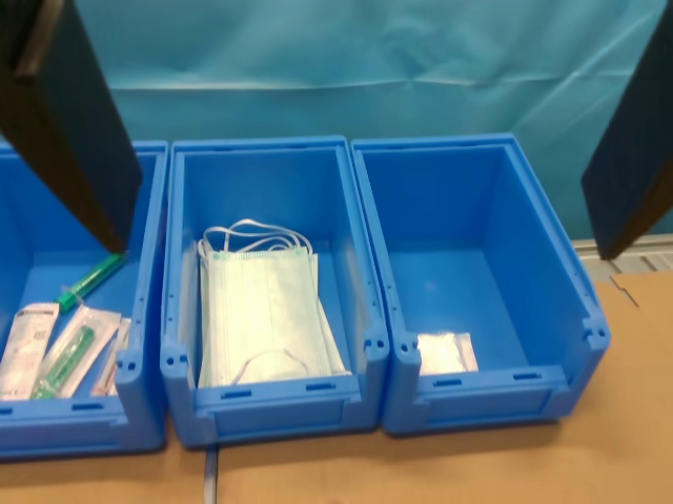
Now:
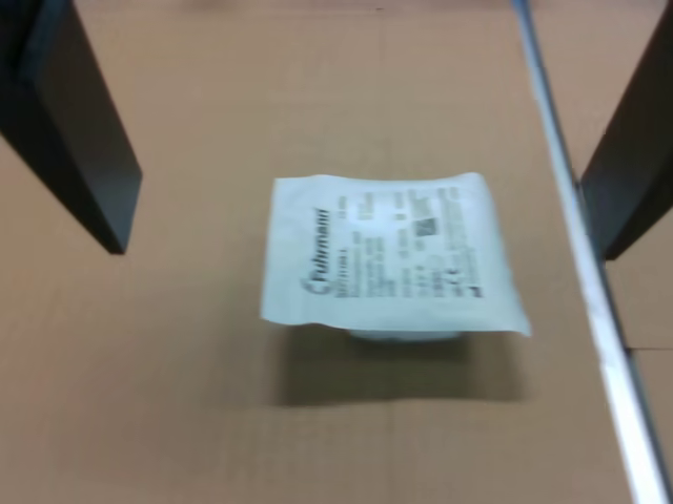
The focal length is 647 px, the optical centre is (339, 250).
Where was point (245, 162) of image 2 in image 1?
out of view
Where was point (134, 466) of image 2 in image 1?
out of view
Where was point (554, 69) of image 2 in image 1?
out of view
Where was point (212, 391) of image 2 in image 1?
out of view
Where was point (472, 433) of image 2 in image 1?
out of view
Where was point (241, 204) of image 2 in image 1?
out of view
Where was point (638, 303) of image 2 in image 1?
out of view
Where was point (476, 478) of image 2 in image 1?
out of view
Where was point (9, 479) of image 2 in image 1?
out of view
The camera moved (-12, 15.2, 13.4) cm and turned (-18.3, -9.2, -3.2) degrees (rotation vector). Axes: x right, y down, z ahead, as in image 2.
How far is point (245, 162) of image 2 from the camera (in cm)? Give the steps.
Same point in image 1: out of view, so can't triangulate
Estimated depth ≈ 30.2 cm
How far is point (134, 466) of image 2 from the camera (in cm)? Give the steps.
Same point in image 1: out of view, so can't triangulate
Estimated depth ≈ 21.6 cm
